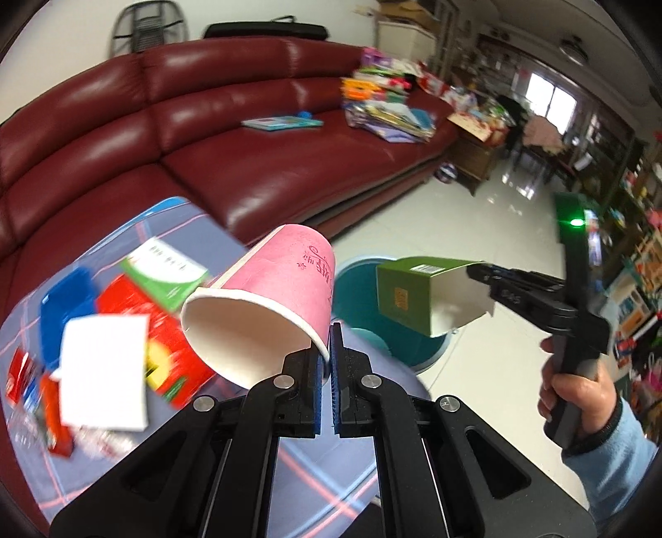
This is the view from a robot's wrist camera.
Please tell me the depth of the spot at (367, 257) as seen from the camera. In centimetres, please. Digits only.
47.4

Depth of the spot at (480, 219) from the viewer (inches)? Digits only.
57.6

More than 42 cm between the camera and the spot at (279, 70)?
yes

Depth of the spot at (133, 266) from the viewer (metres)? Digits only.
0.296

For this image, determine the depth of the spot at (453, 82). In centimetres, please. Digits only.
251.8

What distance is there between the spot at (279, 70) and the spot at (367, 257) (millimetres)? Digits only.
1129

